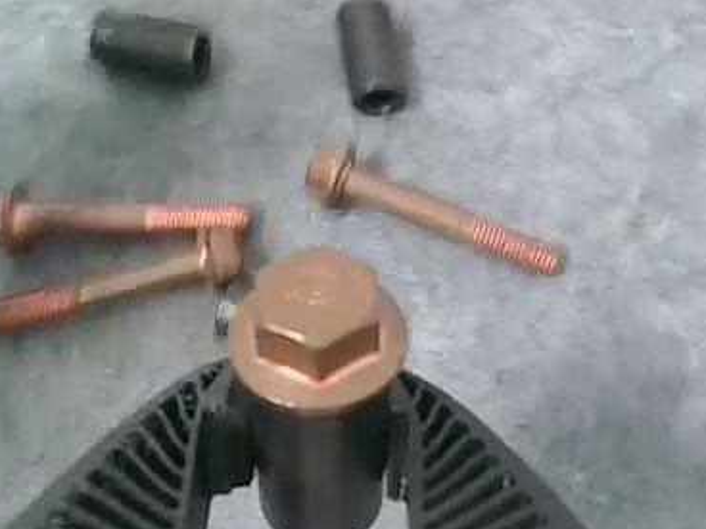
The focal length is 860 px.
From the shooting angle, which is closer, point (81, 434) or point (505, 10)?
point (81, 434)

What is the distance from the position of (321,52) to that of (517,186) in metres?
0.078

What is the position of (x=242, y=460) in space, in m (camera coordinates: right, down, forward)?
(-0.015, 0.027, 0.121)

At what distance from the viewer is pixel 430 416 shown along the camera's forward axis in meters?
0.117

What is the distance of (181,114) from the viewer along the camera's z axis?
10.71 inches

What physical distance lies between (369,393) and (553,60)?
0.193 metres

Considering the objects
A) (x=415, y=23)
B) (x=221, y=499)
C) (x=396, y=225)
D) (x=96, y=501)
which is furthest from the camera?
(x=415, y=23)

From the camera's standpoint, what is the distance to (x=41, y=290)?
0.794 feet

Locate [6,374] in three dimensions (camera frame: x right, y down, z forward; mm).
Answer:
(-95, 30, 241)

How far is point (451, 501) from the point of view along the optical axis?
10.0 centimetres

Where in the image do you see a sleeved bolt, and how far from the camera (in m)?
[315, 445], 0.114 m

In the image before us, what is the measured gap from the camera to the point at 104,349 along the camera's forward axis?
0.243m

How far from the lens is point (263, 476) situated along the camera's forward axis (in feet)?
0.406

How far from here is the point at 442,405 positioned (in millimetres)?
118

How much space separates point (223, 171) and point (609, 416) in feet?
0.433

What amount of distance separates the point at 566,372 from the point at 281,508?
12.7 cm

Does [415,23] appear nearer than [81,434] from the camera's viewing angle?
No

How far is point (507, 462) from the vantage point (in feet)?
0.344
